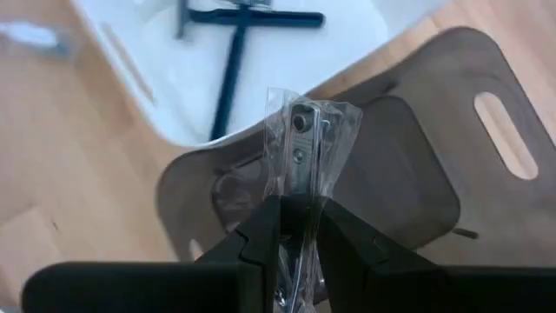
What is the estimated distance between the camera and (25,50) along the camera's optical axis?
21.7 cm

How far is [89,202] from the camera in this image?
0.204 metres

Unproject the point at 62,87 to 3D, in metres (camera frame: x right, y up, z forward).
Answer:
(-0.166, 0.053, 0.214)

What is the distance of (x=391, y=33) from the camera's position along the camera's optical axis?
222 mm

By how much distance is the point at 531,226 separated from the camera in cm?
17.9

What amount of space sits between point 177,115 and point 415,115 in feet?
0.598

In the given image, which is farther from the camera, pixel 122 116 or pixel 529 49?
pixel 529 49

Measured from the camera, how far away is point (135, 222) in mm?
204

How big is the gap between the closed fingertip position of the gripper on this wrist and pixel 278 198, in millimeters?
14

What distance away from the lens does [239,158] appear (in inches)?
8.27

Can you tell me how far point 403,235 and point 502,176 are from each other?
7.7 cm

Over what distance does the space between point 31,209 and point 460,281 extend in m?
0.263

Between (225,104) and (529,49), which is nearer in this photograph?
(225,104)

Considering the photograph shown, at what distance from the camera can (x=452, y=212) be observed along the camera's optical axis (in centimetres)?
21.3

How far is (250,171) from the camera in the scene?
0.690 ft

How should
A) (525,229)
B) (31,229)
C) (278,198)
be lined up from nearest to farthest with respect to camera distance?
(278,198) → (525,229) → (31,229)

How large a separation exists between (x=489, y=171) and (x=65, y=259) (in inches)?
11.99

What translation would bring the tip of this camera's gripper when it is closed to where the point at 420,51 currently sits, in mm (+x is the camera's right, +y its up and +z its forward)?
(77, 82, 60)

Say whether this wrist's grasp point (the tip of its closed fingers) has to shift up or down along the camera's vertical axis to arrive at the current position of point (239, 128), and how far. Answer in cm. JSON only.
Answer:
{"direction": "up", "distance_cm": 4.0}

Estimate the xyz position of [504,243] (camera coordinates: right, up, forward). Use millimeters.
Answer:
(153, -58, 186)

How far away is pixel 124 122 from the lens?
21.2cm

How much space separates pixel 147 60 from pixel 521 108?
0.246 metres

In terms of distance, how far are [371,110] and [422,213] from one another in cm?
8.8

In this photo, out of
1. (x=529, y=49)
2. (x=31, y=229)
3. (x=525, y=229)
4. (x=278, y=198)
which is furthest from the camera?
(x=529, y=49)

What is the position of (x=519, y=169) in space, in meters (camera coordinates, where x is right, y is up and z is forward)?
(0.196, -0.010, 0.224)

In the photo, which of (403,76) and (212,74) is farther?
(212,74)

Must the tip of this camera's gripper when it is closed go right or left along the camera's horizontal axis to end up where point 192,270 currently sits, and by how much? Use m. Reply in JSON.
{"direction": "left", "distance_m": 0.020}
